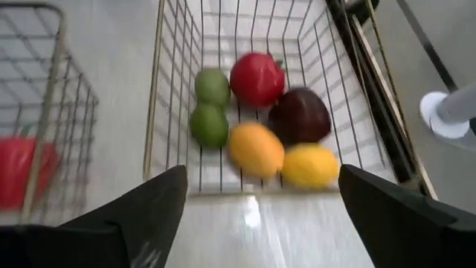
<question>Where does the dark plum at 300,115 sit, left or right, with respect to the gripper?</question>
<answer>right</answer>
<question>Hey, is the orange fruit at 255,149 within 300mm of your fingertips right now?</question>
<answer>yes</answer>
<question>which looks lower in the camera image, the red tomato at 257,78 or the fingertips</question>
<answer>the fingertips</answer>
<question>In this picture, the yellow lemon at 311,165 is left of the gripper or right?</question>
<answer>right</answer>
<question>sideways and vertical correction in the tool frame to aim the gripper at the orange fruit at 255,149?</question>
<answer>right by 8mm, down by 52mm</answer>
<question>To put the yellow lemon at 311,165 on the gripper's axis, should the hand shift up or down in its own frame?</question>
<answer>down</answer>
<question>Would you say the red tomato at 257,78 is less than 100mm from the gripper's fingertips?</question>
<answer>no</answer>
